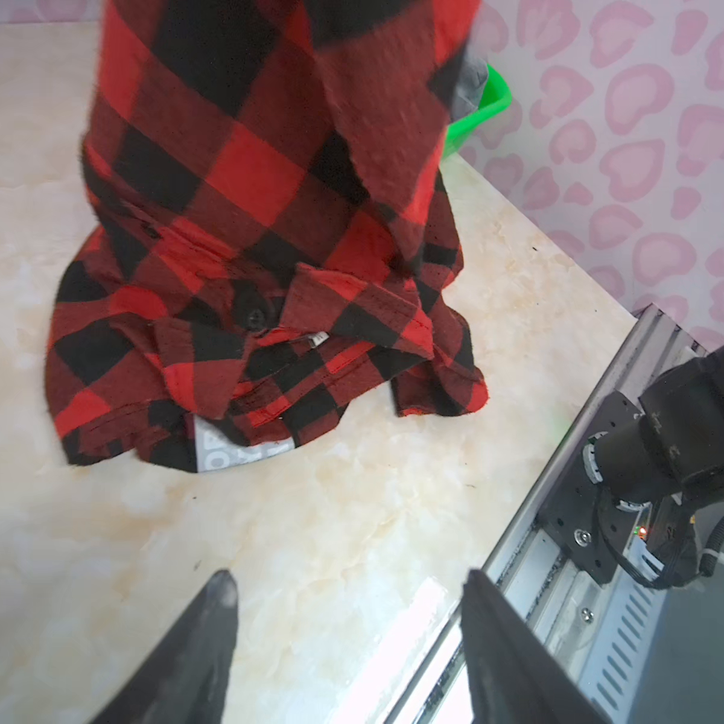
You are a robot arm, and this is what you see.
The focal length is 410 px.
What planar move lines the claw up with the flannel at 271,116, no forward motion? Answer: 1.0 inches to the left / 3.8 inches up
fingertips to the flannel at 271,116, forward component along the approach axis only? Answer: about 4.2 inches
